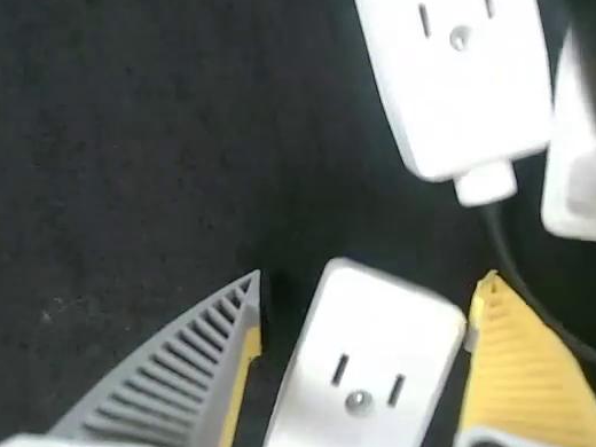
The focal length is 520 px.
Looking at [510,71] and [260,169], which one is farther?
[260,169]

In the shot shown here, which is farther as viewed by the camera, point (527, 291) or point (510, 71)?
point (527, 291)

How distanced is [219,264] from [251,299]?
0.46 inches

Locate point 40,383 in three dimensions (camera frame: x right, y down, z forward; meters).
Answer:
(-0.060, 0.037, 0.122)

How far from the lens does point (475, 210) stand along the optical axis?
11.1 centimetres

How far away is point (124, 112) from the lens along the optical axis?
0.367 feet

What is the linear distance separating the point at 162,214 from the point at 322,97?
0.142 feet

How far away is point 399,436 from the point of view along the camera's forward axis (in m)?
0.108

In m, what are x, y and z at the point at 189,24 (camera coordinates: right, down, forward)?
(-0.023, -0.042, 0.108)

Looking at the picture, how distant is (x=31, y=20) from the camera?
0.362 feet

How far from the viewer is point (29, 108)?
0.113 meters

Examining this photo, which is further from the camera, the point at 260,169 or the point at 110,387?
the point at 260,169

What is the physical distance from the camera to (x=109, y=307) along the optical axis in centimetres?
11.8

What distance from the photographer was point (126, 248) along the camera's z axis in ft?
0.381

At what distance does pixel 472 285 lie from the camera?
11.4cm

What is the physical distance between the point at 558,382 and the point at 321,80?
0.235 feet

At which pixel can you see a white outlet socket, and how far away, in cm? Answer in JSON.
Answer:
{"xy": [358, 391], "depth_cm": 10.8}

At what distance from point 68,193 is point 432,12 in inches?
3.29
